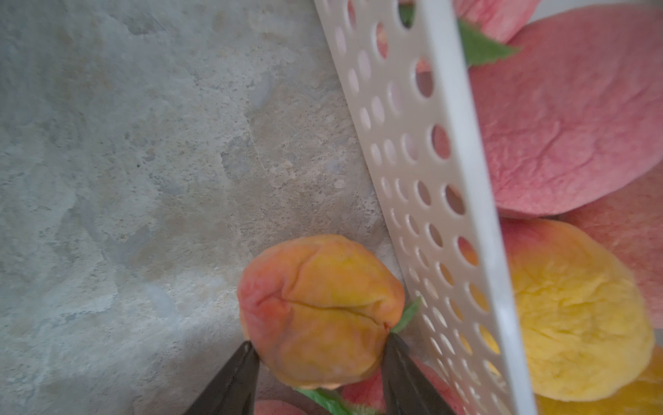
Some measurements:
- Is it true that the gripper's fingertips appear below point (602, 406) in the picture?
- no
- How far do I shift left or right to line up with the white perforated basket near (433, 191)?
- 3.1 cm right
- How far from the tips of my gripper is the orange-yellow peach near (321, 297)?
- 2.5 cm
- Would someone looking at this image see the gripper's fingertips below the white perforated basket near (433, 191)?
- yes
